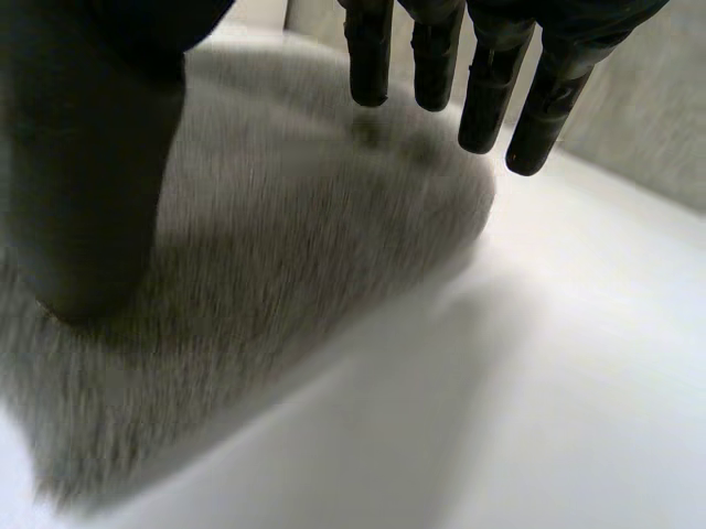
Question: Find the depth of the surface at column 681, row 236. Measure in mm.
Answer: That's 403 mm.

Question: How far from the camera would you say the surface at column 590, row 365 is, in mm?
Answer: Its depth is about 231 mm.

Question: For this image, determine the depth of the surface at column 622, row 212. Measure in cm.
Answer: It's 41.7 cm away.

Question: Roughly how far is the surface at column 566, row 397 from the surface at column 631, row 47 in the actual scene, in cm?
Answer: Roughly 47.8 cm in a straight line.

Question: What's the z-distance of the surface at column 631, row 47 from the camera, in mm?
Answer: 497 mm from the camera.

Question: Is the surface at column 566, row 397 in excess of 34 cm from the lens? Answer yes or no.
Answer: No.

